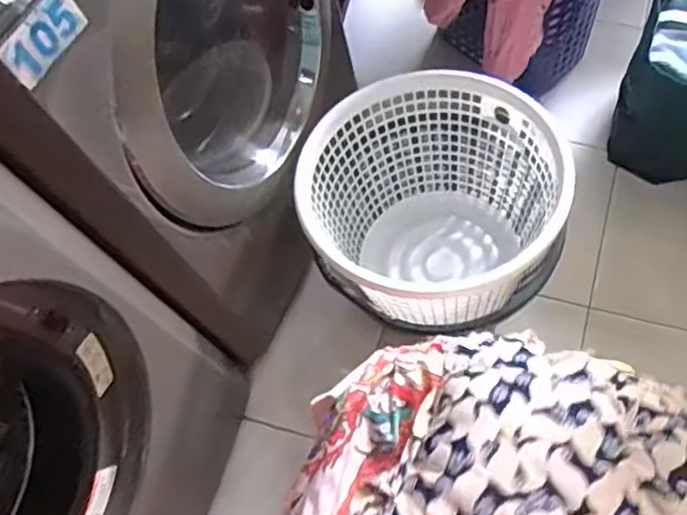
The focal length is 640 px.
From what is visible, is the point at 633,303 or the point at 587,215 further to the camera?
the point at 587,215

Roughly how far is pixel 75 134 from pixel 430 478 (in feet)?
1.704

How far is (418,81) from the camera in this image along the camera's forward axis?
114.6 cm

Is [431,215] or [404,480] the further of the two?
[431,215]

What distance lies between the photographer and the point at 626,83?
4.303 feet

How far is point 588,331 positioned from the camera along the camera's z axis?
1.230 m

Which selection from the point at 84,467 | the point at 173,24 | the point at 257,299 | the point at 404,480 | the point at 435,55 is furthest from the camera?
the point at 435,55

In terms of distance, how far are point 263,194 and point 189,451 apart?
1.378ft

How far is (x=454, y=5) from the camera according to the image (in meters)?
1.214

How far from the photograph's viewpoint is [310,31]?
1.084 meters

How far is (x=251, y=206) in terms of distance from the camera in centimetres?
102.3

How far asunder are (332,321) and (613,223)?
636 millimetres

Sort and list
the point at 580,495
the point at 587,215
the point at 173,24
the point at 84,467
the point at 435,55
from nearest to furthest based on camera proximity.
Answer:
the point at 580,495
the point at 84,467
the point at 173,24
the point at 587,215
the point at 435,55

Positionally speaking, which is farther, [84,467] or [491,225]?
[491,225]

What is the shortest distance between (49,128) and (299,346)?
2.471 ft

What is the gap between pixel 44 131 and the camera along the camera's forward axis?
0.687 meters

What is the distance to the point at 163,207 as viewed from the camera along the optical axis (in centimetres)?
87.6

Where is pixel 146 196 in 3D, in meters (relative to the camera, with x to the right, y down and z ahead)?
(-0.241, -0.077, 0.844)

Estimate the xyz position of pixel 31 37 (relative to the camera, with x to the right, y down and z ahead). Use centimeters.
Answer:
(-27.1, -19.4, 61.1)

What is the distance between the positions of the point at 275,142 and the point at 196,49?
19.4 centimetres

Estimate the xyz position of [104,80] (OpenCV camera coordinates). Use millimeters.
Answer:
(-246, -185, 713)

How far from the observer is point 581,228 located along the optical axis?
132.8cm

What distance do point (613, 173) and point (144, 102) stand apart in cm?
102.1
